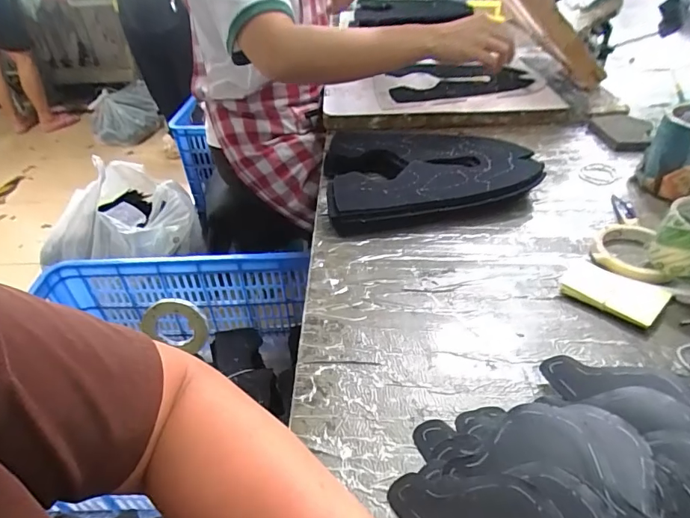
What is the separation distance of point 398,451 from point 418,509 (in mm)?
51

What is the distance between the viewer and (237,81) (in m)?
0.825

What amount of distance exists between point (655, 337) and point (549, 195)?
0.274 metres

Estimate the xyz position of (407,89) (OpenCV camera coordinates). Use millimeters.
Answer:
(127, -345, 937)

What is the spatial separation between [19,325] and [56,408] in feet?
0.150

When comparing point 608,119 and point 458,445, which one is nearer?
point 458,445

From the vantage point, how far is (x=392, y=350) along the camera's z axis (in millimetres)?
448

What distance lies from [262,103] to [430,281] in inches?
21.93

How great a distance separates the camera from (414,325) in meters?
0.472

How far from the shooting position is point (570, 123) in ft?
2.722

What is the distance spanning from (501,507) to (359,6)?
1344 millimetres

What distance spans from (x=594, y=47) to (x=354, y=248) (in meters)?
0.635

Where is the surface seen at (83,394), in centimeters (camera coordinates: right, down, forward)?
(-13.9, 7.2, 22.8)

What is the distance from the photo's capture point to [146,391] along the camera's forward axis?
258 millimetres

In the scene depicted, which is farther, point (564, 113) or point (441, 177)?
point (564, 113)

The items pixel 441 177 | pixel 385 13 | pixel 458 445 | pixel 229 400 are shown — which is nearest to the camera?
pixel 229 400

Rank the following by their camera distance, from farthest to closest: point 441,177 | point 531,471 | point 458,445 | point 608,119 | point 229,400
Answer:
point 608,119 → point 441,177 → point 458,445 → point 531,471 → point 229,400

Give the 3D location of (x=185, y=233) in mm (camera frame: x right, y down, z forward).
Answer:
(-495, -78, 1361)

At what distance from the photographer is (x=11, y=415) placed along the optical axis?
0.196m

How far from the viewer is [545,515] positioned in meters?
0.297

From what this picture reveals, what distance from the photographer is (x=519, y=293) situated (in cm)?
51.1

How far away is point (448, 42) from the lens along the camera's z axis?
28.53 inches
